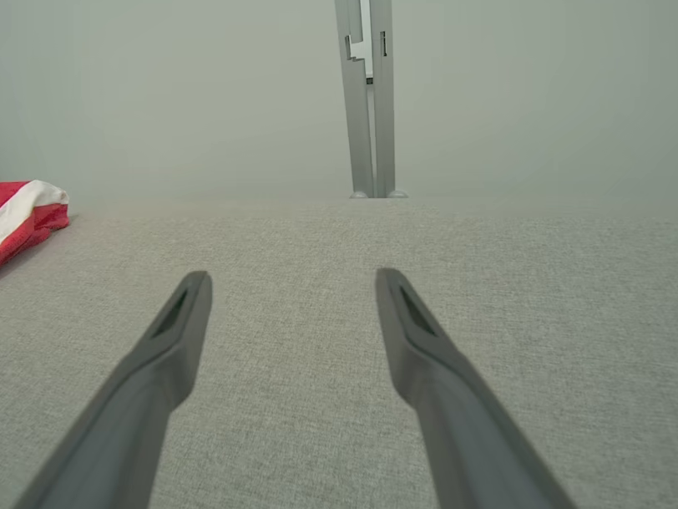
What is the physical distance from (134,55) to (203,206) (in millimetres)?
442

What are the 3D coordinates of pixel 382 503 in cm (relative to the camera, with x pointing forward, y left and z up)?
(18.6, -1.9, -11.0)

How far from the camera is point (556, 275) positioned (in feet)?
0.995

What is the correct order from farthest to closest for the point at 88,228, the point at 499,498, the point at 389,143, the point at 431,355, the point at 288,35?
the point at 389,143, the point at 288,35, the point at 88,228, the point at 431,355, the point at 499,498

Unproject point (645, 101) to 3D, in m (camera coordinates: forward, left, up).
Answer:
(0.612, -0.415, 0.209)

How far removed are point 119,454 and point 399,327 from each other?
58 mm

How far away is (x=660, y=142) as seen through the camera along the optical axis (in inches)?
25.00

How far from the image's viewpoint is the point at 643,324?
26.0 centimetres

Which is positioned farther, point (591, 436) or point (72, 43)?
point (72, 43)

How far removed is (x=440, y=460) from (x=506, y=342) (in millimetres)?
199

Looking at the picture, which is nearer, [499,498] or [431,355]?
[499,498]

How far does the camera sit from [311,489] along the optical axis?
193 millimetres

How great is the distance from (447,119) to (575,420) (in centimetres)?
55.0

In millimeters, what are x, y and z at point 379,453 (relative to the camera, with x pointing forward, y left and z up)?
(204, -19, -96)

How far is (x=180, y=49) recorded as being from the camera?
27.11 inches

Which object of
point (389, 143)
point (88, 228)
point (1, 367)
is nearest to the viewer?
point (1, 367)

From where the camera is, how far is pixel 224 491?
7.64 inches

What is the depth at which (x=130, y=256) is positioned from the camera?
0.385m

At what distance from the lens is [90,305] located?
1.056 feet

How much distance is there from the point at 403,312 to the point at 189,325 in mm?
48

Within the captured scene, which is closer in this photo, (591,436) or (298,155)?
(591,436)

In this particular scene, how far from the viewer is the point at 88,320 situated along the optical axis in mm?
307

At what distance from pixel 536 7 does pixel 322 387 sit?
0.591 meters
